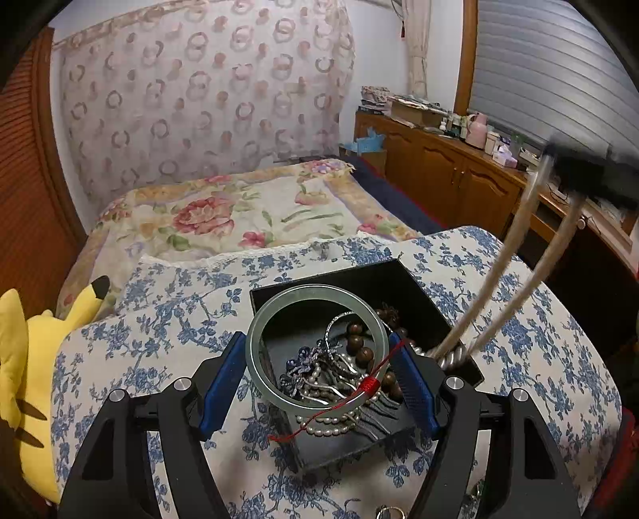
The distance between the lens and the point at x=288, y=66 is 1.34 m.
Relative to the camera, the point at x=391, y=167 sits at a depth of 1.69 m.
The camera depth at the point at x=258, y=164 is 1.81 m.
The point at x=330, y=83 lies at roughly 1.53 m from the camera.
The point at x=461, y=298 appears at a camera distance of 0.25 m.
The point at x=271, y=270 is at a depth of 0.64 m.
Relative to the camera, the point at x=245, y=389 sits at a depth of 0.17 m.
The distance from the point at x=461, y=298 to the point at x=391, y=167 is 1.70 m.
